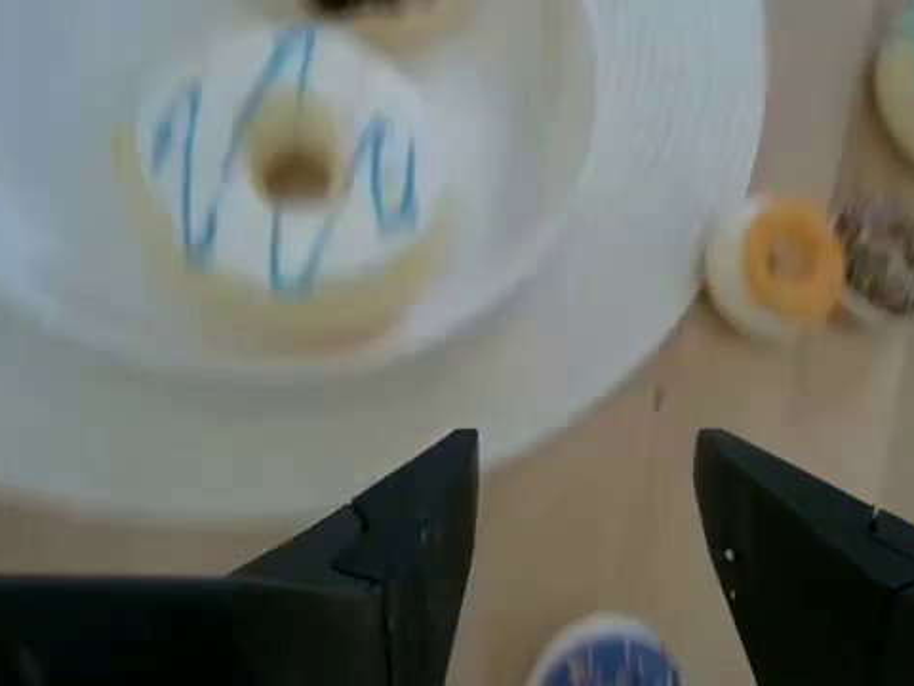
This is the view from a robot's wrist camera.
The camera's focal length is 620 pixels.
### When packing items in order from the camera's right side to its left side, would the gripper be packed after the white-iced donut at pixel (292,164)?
no

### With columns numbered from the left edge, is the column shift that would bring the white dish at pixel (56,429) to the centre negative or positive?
positive

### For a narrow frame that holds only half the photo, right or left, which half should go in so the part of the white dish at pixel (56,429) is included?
left

